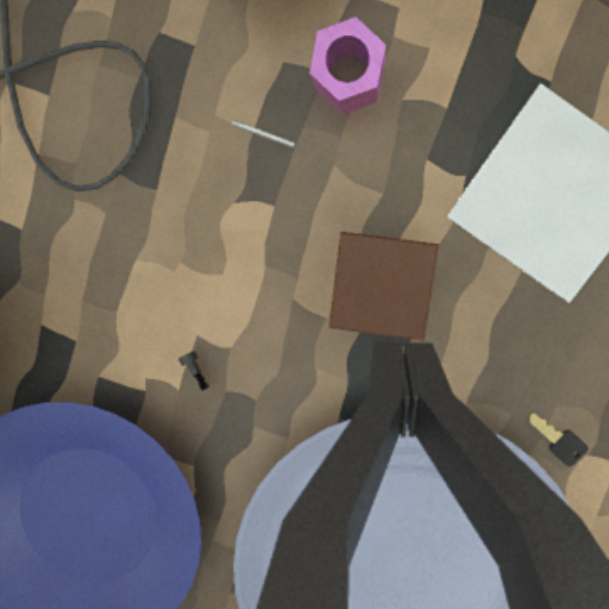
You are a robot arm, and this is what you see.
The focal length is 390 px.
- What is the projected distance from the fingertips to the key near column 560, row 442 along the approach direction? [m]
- 0.067 m in the pointing direction.
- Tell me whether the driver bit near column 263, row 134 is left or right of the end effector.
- Looks like left.
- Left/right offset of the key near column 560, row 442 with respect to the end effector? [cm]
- Probably 11.6 cm to the right.
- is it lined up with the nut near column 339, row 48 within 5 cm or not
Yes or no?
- no
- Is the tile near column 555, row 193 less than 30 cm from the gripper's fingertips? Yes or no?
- yes
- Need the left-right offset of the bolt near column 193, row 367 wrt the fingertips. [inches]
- 4.7 in to the left.
